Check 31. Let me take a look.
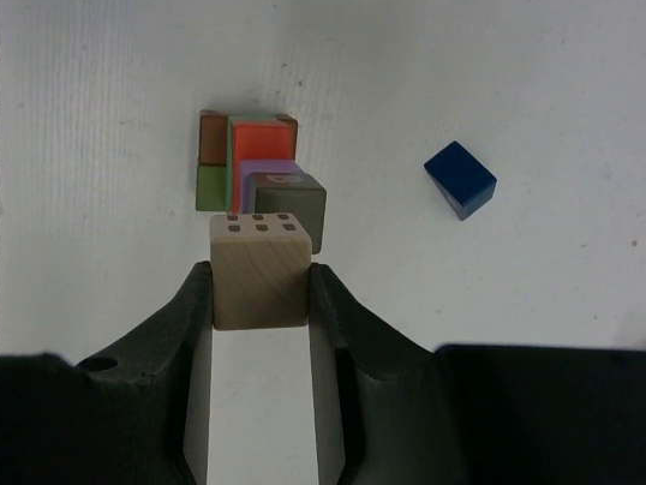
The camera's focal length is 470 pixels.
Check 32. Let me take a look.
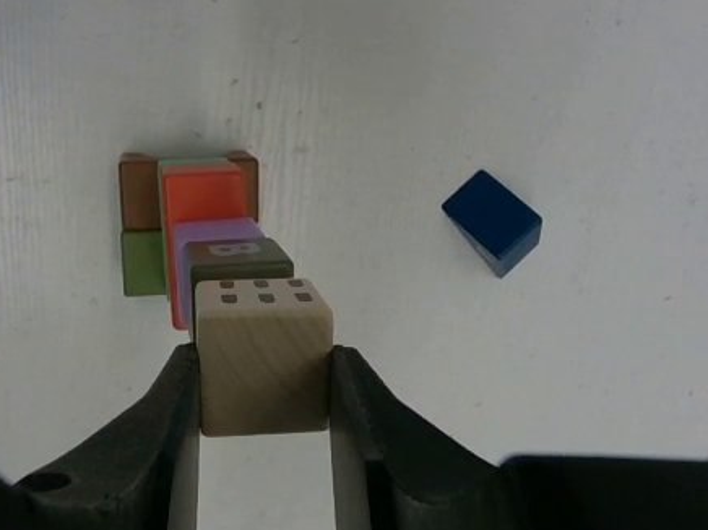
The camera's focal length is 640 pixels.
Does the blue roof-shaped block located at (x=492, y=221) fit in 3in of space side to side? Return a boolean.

true

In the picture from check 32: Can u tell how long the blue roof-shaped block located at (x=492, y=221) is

~2.0in

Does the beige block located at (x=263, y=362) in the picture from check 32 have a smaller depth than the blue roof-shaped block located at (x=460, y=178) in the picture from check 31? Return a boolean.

true

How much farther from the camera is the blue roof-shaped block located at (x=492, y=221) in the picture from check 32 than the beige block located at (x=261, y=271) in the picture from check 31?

7.0in

